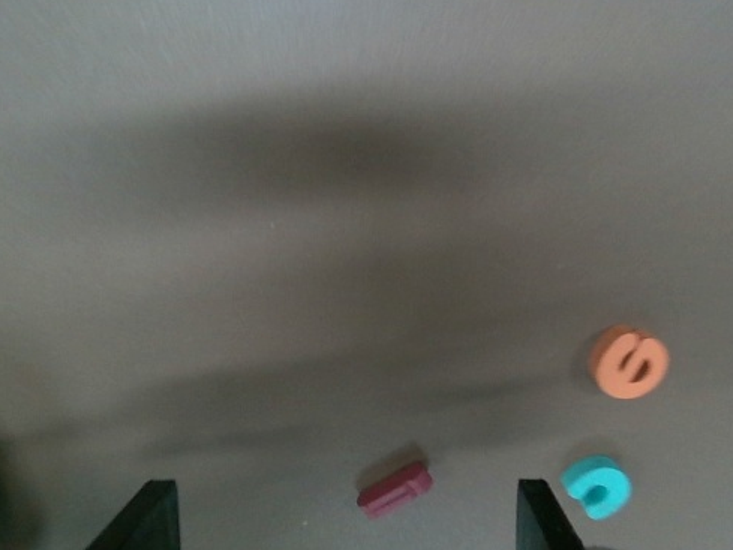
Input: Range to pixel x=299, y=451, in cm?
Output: Somewhere near 20.8 cm.
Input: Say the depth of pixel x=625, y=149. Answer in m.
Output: About 0.179 m.
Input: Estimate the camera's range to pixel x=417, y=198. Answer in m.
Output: 0.179 m from the camera.
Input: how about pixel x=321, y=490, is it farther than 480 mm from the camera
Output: No.
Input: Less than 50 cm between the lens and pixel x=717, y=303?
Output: Yes.
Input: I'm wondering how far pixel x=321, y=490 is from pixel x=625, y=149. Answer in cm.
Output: Close to 15.8 cm.
